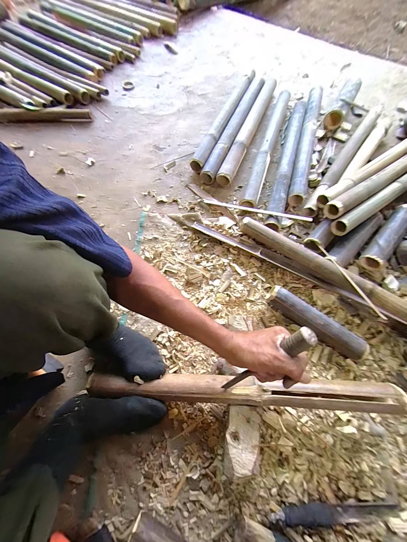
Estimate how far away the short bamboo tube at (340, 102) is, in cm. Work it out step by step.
Edges: (359, 78), (326, 131)
Real size ~ 26.5 cm
Size in pixels = sqrt((359 - 326)**2 + (131 - 78)**2) = 62 px
Focal length ~ 190 px
Depth = focal length * real size / size in pixels = 190 * 26.5 / 62 = 81.2 cm
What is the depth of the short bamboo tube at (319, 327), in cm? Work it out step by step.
Edges: (271, 292), (366, 355)
Real size ~ 30.2 cm
Size in pixels = sqrt((366 - 271)**2 + (355 - 292)**2) = 114 px
Depth = focal length * real size / size in pixels = 190 * 30.2 / 114 = 50.3 cm
